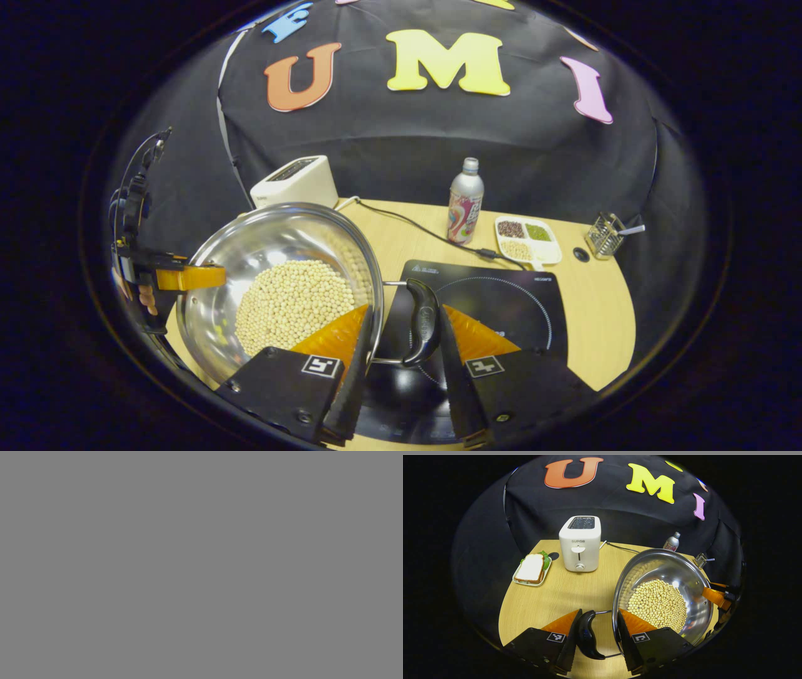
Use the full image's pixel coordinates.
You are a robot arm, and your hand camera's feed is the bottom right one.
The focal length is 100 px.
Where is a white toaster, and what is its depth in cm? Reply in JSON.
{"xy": [580, 543], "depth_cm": 20.9}
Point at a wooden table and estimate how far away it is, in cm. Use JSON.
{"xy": [543, 604], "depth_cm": 20.9}
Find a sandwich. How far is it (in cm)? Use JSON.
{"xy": [532, 568], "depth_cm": 24.2}
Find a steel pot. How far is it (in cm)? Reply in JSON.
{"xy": [661, 570], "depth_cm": 20.1}
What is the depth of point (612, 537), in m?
0.494
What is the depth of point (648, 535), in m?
0.494
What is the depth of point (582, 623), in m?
0.104
